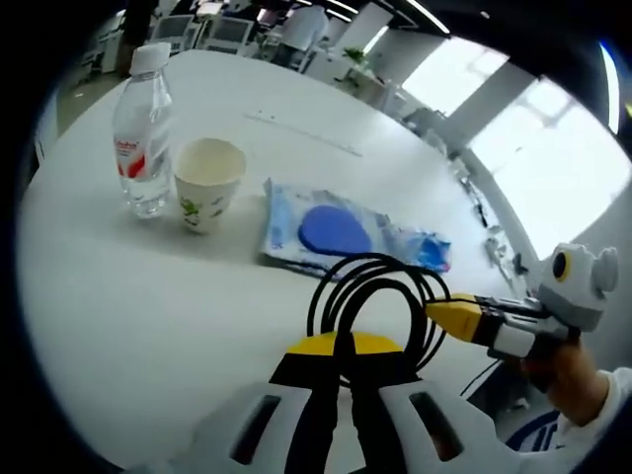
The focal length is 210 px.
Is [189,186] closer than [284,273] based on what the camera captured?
Yes

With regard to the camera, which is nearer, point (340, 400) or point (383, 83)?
point (340, 400)

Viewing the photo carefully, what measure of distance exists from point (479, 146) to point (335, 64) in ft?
7.01

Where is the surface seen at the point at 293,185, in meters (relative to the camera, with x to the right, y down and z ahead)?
(-0.064, -0.089, 0.303)

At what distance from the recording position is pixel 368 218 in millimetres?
334

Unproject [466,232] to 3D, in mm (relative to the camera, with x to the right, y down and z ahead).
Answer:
(450, -40, 627)

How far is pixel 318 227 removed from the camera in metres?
0.27

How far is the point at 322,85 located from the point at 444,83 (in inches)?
125.20

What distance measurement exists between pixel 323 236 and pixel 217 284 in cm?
14.0

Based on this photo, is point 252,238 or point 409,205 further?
point 409,205

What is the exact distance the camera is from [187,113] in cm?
26.2

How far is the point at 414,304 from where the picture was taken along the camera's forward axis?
0.500ft

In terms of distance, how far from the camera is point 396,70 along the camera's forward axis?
3.36 meters

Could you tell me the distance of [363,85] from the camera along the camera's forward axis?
117.41 inches

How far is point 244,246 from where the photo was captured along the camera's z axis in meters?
0.21

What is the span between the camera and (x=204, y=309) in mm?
160

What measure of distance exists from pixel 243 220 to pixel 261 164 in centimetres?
11.3

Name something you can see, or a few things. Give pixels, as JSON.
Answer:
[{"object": "cup", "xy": [208, 183]}, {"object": "black cable", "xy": [370, 291]}]
